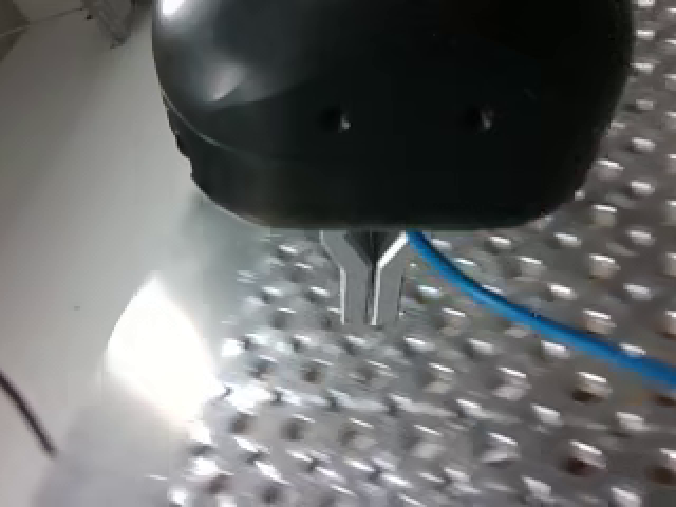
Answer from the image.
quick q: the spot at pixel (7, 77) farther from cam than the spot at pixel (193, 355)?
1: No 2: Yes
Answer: 2: Yes
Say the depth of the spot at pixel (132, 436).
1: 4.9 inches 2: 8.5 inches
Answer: 2: 8.5 inches
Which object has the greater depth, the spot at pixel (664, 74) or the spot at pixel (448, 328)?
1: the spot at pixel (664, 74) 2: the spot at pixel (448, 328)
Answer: 1: the spot at pixel (664, 74)
